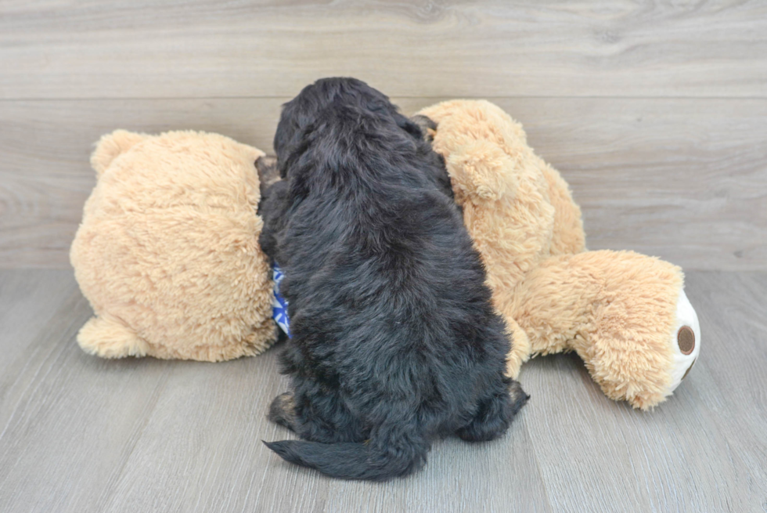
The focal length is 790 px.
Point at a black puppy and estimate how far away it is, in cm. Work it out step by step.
Position in the image: (376, 291)
Edges: (335, 78), (410, 470)
Size in pixels = √((410 − 335)² + (470 − 78)²) = 399 px
Physical size ≈ 32.0 cm
Distance = focal length × physical size / size in pixels = 790 × 32.0 / 399 = 63.4 cm
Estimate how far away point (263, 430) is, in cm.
68.8
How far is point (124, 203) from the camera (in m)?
0.743
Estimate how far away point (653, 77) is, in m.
0.809
